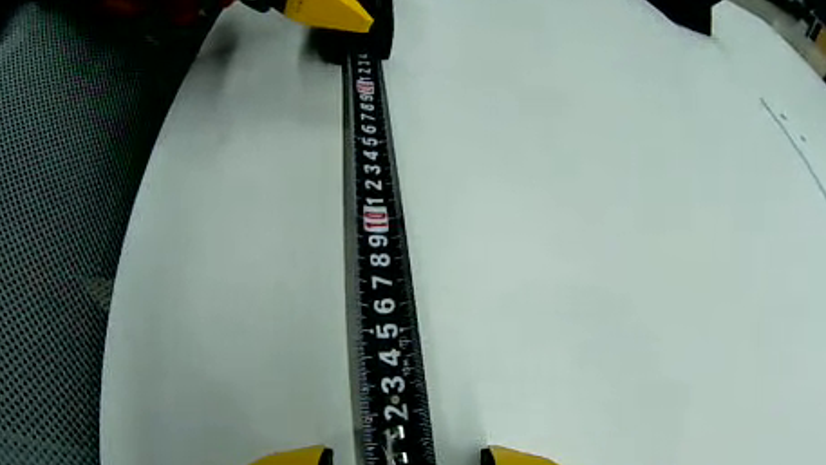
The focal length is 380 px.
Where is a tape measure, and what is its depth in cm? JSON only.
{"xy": [393, 415], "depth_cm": 10.8}
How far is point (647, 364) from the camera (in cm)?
14.3
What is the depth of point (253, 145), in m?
0.203
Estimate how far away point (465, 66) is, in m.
0.235
